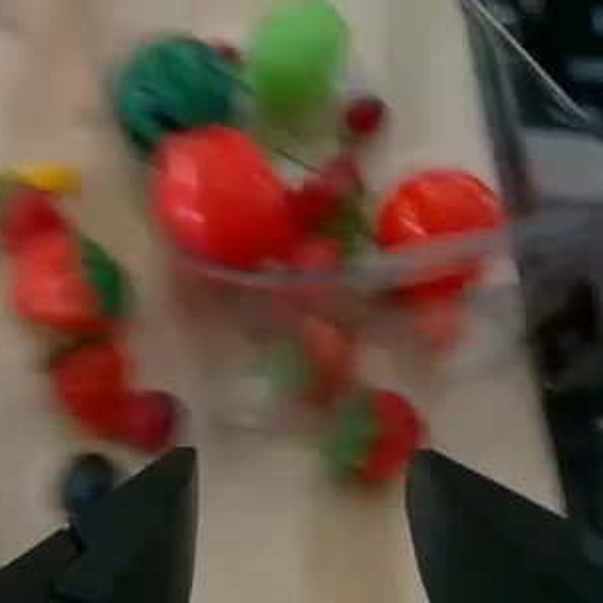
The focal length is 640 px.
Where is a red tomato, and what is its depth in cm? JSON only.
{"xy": [221, 207], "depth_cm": 24.8}
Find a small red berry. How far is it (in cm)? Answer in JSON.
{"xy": [149, 409], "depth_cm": 23.9}
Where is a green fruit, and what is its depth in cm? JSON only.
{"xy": [294, 60], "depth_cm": 32.8}
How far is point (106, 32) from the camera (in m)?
0.40
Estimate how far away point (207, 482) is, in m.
0.24
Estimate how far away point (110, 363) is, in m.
0.24
